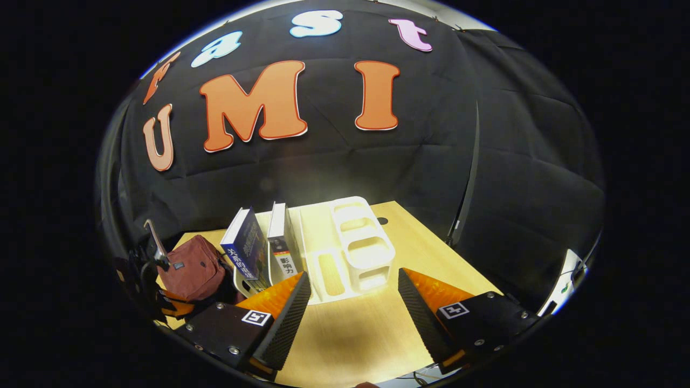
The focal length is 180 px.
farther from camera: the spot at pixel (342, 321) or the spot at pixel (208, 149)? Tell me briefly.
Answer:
I'd go with the spot at pixel (208, 149).
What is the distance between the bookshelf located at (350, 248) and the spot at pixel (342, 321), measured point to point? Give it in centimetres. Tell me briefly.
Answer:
Straight line: 20.1cm.
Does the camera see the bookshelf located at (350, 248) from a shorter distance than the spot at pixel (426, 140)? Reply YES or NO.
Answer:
YES
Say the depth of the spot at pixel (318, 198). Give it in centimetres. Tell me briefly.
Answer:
It's roughly 65.1cm from the lens.
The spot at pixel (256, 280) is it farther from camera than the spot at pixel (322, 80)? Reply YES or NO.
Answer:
NO
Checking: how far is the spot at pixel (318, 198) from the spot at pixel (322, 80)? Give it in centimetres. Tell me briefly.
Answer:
They're about 47.7cm apart.
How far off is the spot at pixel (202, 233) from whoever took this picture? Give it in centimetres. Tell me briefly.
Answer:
The camera is 57.9cm from the spot at pixel (202, 233).
